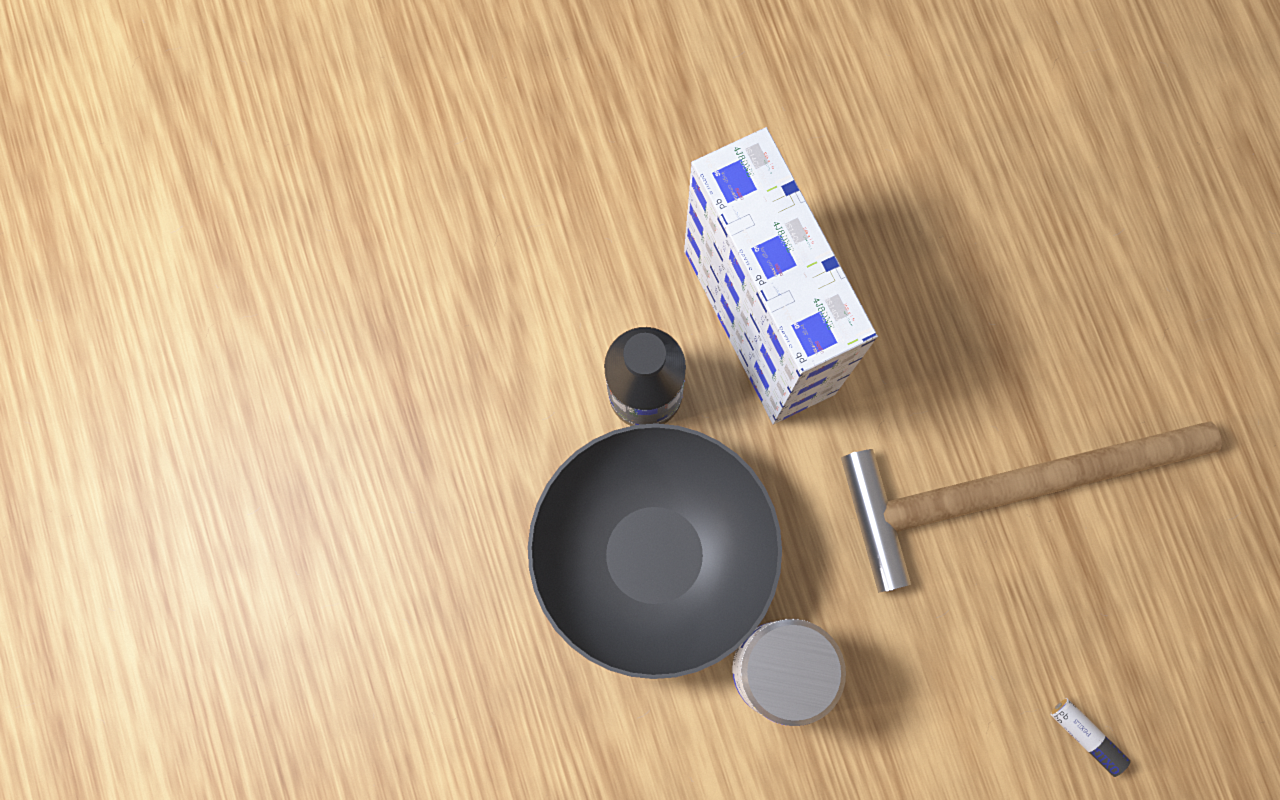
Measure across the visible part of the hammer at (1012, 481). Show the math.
True span ≈ 29.3 cm
Endpoints: (860, 524), (1215, 426)
Span in pixels = √((1215 - 860)² + (524 - 426)²) = 368 px
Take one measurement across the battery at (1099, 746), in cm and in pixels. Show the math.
True span ≈ 6.9 cm
Endpoints: (1057, 704), (1124, 770)
Span in pixels = √((1124 - 1057)² + (770 - 704)²) = 94 px
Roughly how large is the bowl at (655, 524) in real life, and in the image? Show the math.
True span ≈ 19.1 cm
Endpoints: (655, 424), (655, 678)
Span in pixels = 678 - 424 = 254 px
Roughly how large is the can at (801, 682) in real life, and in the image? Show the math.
True span ≈ 7.5 cm
Endpoints: (751, 635), (830, 709)
Span in pixels = √((830 - 751)² + (709 - 635)²) = 108 px
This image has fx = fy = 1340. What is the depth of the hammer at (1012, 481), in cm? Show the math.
Distance from the camera = focal length × true span / span in pixels = 1340 × 29.3 / 368 = 106.7 cm
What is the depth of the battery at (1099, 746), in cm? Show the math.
Distance from the camera = focal length × true span / span in pixels = 1340 × 6.9 / 94 = 98.4 cm
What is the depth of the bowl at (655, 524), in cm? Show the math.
Distance from the camera = focal length × true span / span in pixels = 1340 × 19.1 / 254 = 100.8 cm
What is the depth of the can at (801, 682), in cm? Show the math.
Distance from the camera = focal length × true span / span in pixels = 1340 × 7.5 / 108 = 93.1 cm
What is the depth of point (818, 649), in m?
0.946
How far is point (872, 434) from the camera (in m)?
1.085
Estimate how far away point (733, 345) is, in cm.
109.2
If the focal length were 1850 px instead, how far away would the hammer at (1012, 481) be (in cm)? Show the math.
Distance from the camera = focal length × true span / span in pixels = 1850 × 29.3 / 368 = 147.3 cm
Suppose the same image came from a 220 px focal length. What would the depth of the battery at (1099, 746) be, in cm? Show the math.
Distance from the camera = focal length × true span / span in pixels = 220 × 6.9 / 94 = 16.1 cm
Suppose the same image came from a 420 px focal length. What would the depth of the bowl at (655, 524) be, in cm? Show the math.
Distance from the camera = focal length × true span / span in pixels = 420 × 19.1 / 254 = 31.6 cm
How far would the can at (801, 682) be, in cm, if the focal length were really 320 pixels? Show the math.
Distance from the camera = focal length × true span / span in pixels = 320 × 7.5 / 108 = 22.2 cm
